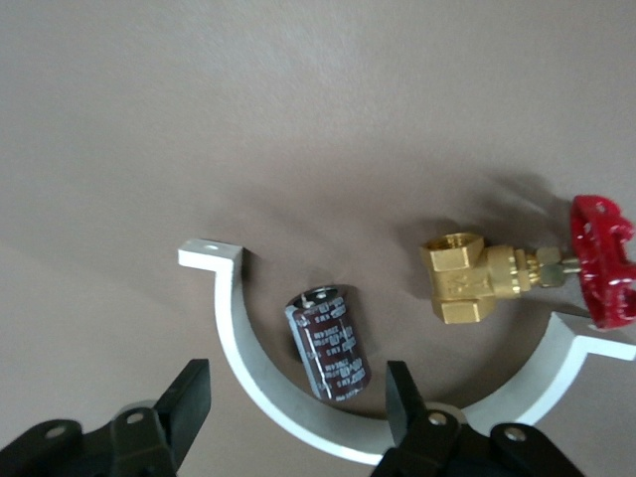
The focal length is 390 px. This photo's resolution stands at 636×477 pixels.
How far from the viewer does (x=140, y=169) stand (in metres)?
0.189

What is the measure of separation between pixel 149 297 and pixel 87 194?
6.2 cm

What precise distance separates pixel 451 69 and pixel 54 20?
18.1 cm

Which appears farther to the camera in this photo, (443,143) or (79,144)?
(79,144)

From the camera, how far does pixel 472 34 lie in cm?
15.6

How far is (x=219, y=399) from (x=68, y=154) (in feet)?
0.500

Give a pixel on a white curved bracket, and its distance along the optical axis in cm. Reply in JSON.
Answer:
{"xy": [248, 377], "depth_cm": 18.4}

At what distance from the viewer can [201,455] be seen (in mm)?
228

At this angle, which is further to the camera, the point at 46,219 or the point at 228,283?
the point at 46,219

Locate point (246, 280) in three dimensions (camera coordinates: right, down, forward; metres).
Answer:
(-0.038, 0.019, 0.197)

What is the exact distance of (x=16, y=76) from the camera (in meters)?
0.185

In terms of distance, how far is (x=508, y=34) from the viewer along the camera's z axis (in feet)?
0.505

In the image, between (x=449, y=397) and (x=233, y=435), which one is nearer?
(x=449, y=397)

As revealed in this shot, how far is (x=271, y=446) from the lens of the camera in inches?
8.65

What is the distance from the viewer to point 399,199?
0.176m

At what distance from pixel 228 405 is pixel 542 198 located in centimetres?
19.3

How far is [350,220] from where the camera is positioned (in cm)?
18.2

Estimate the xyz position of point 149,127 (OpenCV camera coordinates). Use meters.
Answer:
(-0.082, -0.055, 0.183)

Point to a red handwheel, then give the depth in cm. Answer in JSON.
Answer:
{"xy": [593, 260], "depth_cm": 13.9}
